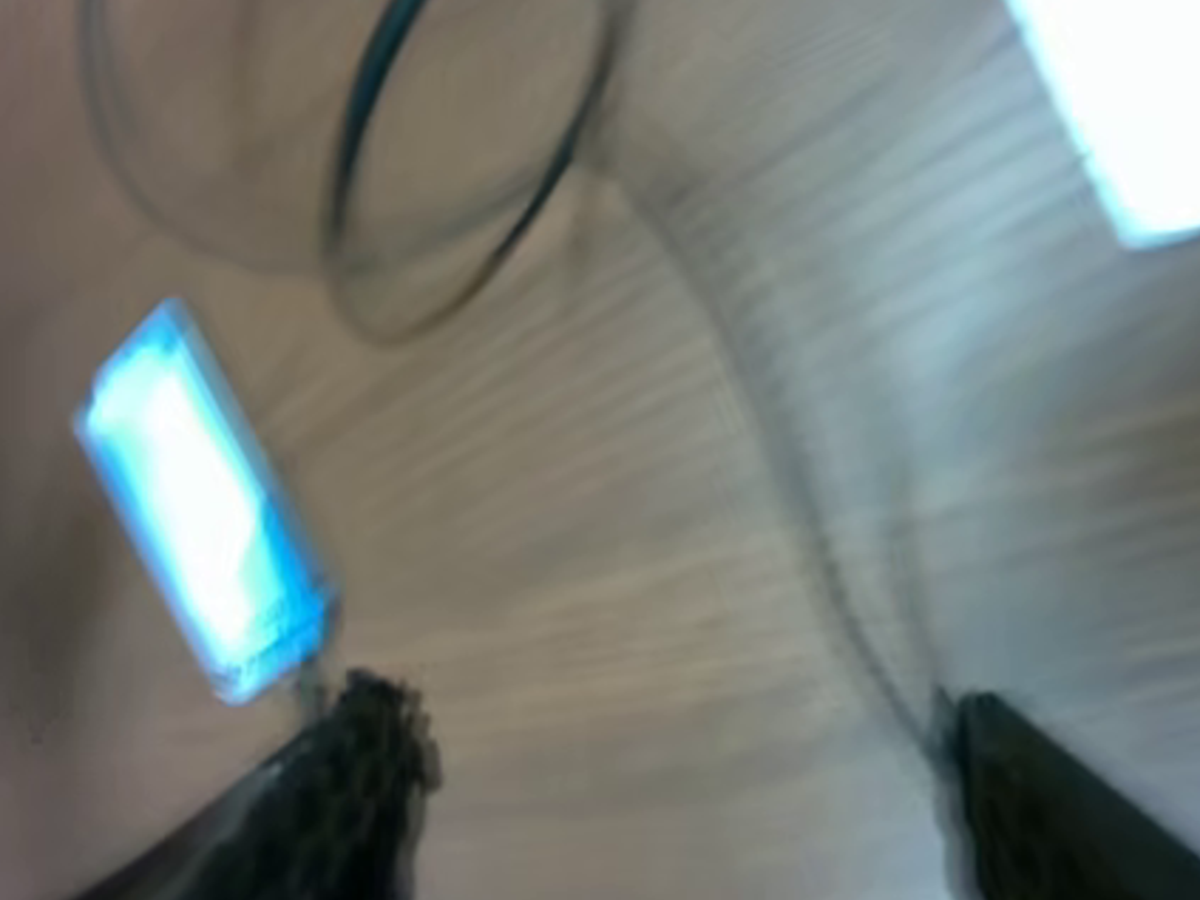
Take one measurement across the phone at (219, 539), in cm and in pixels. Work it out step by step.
True size ≈ 16.6 cm
Edges: (120, 348), (287, 670)
Size in pixels = √((287 − 120)² + (670 − 348)²) = 363 px
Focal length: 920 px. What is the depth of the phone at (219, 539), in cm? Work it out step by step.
Distance from the camera = focal length × true size / size in pixels = 920 × 16.6 / 363 = 42.1 cm
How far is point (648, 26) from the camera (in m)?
0.305
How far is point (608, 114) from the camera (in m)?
0.316
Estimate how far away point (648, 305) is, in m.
0.320
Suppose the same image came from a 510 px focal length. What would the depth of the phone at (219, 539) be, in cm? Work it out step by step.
Distance from the camera = focal length × true size / size in pixels = 510 × 16.6 / 363 = 23.3 cm
